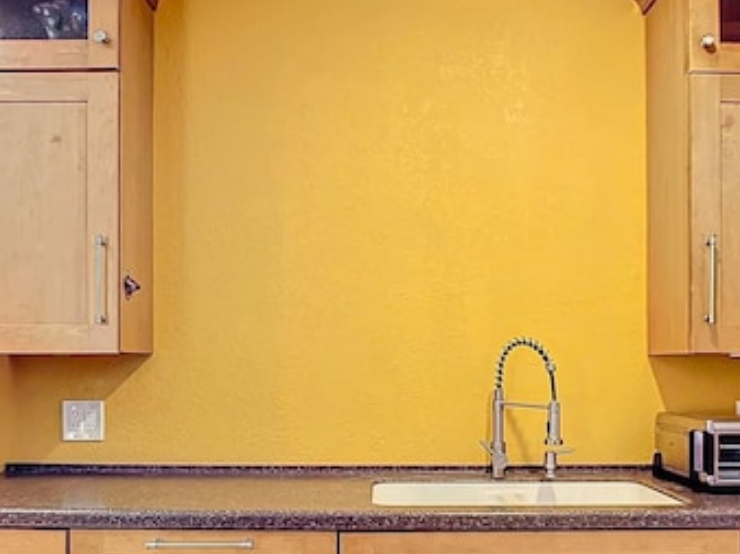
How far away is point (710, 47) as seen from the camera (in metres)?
2.34

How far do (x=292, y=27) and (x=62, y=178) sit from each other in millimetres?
815

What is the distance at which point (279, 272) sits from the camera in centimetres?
263

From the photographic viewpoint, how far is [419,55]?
2679 mm

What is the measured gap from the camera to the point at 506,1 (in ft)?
8.83

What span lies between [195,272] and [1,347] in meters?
0.58

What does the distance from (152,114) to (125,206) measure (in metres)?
0.40

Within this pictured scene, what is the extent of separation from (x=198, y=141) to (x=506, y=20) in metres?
0.97

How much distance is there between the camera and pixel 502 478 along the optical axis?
2460mm

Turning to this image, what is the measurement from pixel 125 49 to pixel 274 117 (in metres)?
0.46

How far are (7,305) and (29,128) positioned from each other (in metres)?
0.46

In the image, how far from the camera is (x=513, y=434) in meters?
2.58

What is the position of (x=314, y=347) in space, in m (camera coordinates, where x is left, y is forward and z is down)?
(0.16, 2.61, 0.21)

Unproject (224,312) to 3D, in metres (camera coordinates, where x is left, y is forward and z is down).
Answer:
(0.42, 2.63, 0.11)

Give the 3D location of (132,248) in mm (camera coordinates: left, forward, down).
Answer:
(636, 2428, -73)

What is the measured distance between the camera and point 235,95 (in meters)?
2.68

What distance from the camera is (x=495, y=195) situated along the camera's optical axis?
2.65 metres

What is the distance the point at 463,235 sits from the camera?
2638mm
